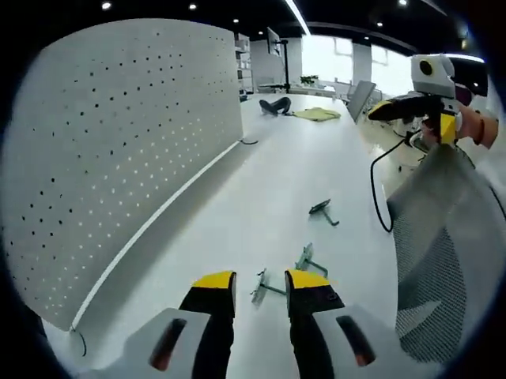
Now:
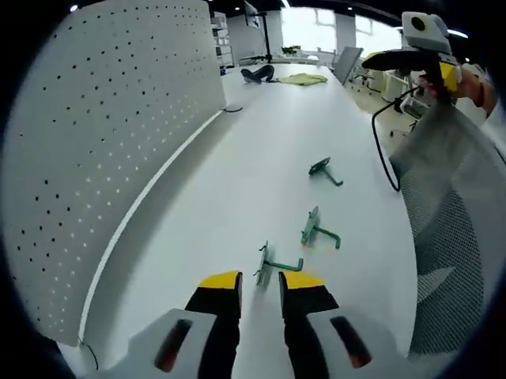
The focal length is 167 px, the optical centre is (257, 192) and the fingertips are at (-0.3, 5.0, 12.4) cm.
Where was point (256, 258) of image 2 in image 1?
[254, 280]
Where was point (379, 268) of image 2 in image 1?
[360, 299]
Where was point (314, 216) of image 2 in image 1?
[307, 251]
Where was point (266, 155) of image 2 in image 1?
[273, 191]
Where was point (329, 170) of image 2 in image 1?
[327, 211]
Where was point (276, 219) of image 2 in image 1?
[274, 250]
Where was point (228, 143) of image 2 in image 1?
[240, 175]
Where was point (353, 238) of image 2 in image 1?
[340, 272]
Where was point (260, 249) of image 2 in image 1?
[258, 273]
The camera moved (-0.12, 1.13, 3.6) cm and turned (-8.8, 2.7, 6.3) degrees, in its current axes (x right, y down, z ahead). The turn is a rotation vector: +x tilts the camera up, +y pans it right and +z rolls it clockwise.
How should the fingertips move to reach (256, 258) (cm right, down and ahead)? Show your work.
Match in image 1: (254, 280)
Lens distortion: small
With the camera's turn undone = (254, 280) rotated by (8.8, -2.7, -6.3) degrees = (254, 250)
Disparity in y = 250 - 258 = -8 px, too small to triangulate
Depth by eye ≈ 16.6 cm
Right of the camera ≈ -0.1 cm
Down from the camera ≈ 6.8 cm
Offset = (right, down, depth) - fingertips = (-0.1, 6.8, 16.6) - (-0.3, 5.0, 12.4) = (0.2, 1.8, 4.2) cm
Between the fingers? no
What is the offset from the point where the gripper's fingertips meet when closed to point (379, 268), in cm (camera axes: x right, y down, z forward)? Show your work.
Match in image 1: (360, 299)
Lens distortion: significant, but it mostly cancels in the depth
With the camera's turn undone = (360, 299) rotated by (8.8, -2.7, -6.3) degrees = (351, 254)
Disparity in x = 351 - 379 = -28 px
Pixels from centre = 351 - 257 = 94 px
Depth = (focal length × move right - pixels from centre × move ahead) / disparity = (167 × (-0.12) - 94 × 3.6) / (-28) = (-20.04 - 338.4) / (-28) = -358.44 / (-28) = 12.8 cm
Right of the camera ≈ 12.9 cm
Down from the camera ≈ 8.0 cm
Offset = (right, down, depth) - fingertips = (12.9, 8.0, 12.8) - (-0.3, 5.0, 12.4) = (13.2, 3.0, 0.4) cm
Between the fingers? no
